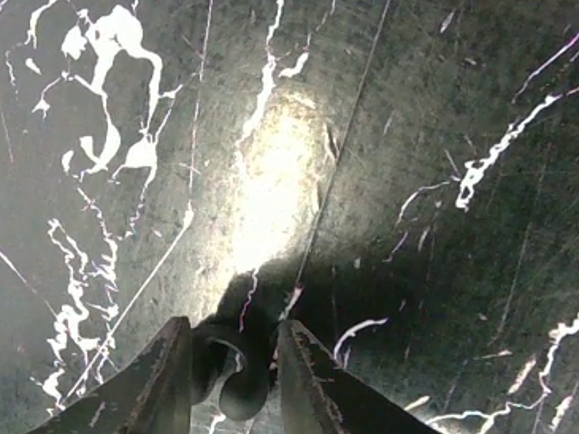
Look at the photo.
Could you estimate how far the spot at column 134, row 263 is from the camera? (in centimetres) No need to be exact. 16 cm
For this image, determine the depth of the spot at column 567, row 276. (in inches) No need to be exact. 5 in
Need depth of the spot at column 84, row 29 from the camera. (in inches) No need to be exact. 6 in
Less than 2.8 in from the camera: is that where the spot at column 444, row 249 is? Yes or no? no
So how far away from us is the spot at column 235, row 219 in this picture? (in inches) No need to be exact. 6 in
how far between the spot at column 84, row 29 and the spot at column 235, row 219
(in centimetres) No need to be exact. 6 cm
